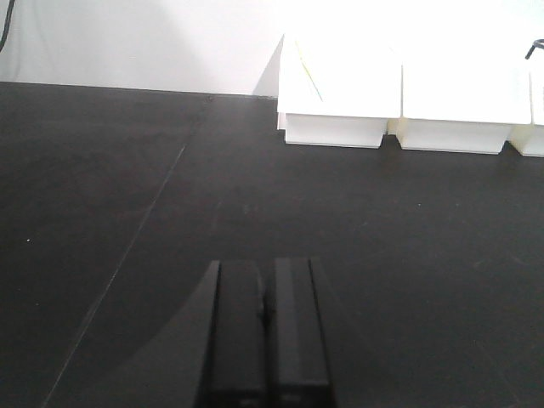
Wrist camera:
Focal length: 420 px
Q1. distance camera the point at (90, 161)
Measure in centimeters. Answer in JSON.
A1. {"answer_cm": 51.0}

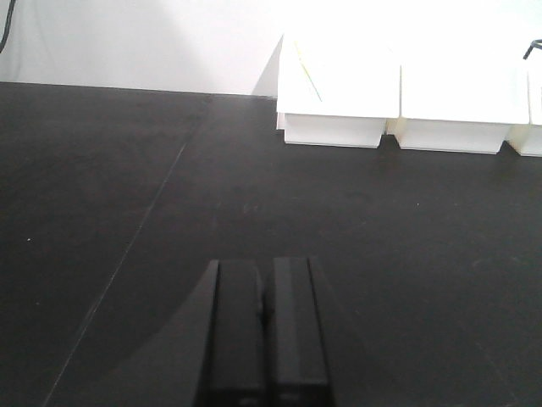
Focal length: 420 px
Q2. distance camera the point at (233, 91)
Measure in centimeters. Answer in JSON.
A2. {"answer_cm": 76.2}

